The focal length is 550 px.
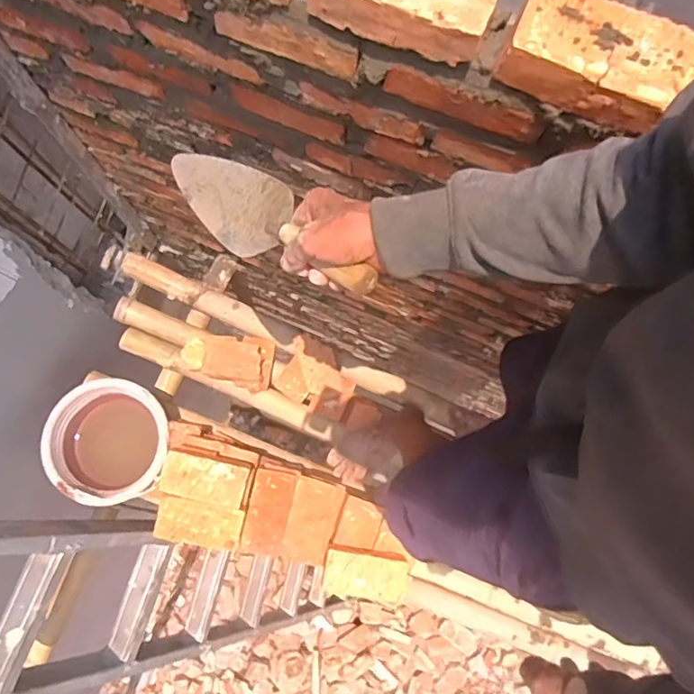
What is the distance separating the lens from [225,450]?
1.114 metres

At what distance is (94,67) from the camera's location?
0.707 m

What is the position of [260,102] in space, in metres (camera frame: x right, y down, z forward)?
(-0.103, -0.289, 0.645)

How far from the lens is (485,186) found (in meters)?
0.438

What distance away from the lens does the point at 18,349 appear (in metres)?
1.336

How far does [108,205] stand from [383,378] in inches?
28.31

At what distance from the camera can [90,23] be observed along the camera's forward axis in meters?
0.613

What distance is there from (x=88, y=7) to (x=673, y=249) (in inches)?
24.51

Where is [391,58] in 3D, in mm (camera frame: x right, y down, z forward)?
(40, -260, 497)

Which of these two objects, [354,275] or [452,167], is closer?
[354,275]

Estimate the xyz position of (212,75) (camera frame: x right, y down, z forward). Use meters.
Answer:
(-0.156, -0.314, 0.626)

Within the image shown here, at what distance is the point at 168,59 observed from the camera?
0.628 m

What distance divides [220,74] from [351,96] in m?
0.170

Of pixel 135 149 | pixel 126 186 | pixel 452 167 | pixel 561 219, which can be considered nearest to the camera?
pixel 561 219

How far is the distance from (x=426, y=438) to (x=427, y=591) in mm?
320

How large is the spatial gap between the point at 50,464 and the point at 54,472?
0.020m

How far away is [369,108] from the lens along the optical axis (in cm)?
57.5

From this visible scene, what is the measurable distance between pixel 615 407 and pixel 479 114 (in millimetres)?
297

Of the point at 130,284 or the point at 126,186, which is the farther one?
the point at 130,284

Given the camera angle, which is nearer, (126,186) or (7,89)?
(7,89)

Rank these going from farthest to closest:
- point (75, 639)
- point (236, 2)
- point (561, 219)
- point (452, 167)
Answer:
point (75, 639)
point (452, 167)
point (236, 2)
point (561, 219)

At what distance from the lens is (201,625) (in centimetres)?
153.7

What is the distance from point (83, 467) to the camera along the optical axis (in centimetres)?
109.3
